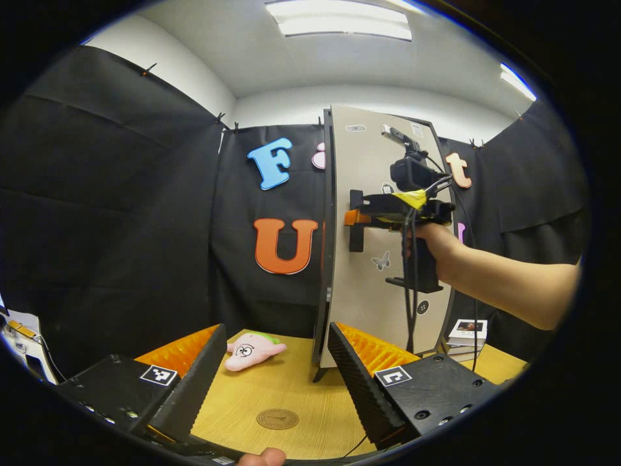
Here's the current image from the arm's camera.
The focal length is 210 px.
Prompt: Give me the range from the camera to point 381,249. Use cm. Tell me briefly.
Response: Maybe 47.6 centimetres.

Prompt: the camera and the vertical black door handle at 357,241 less than 70 centimetres apart?
Response: yes

Prompt: Which object has the greater depth, the pale wooden tabletop at 299,388 or point 141,110? Tell me briefly.
Response: Probably point 141,110.

Prompt: Measure how far point 259,209 and the pale wooden tabletop at 299,388 are from each other. Use cm. Tell me briefly.
Response: That's roughly 88.2 centimetres.

Prompt: For this image, is the camera closer to point 259,209 or not, when compared with point 109,281?
Response: no

